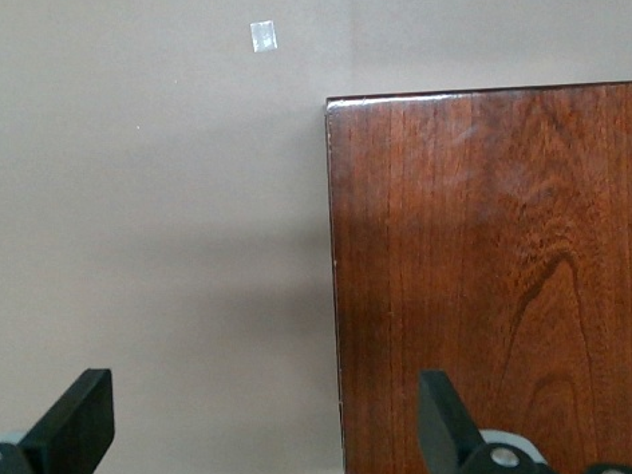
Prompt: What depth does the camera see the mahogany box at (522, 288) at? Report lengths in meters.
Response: 0.357 meters.

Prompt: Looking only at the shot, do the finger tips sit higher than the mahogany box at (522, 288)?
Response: No.

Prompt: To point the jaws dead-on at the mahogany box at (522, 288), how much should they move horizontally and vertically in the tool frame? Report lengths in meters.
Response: Right: 0.165 meters, down: 0.025 meters.

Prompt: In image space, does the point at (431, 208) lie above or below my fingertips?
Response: Above.

